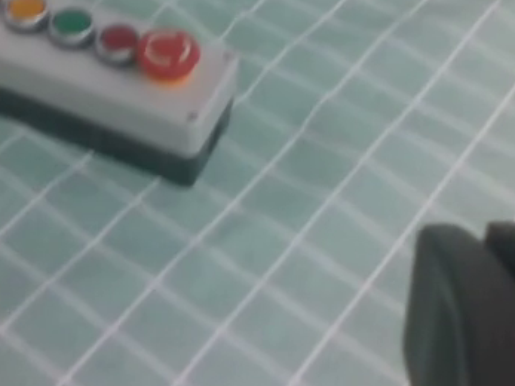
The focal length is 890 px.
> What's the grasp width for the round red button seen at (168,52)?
about 0.038 m
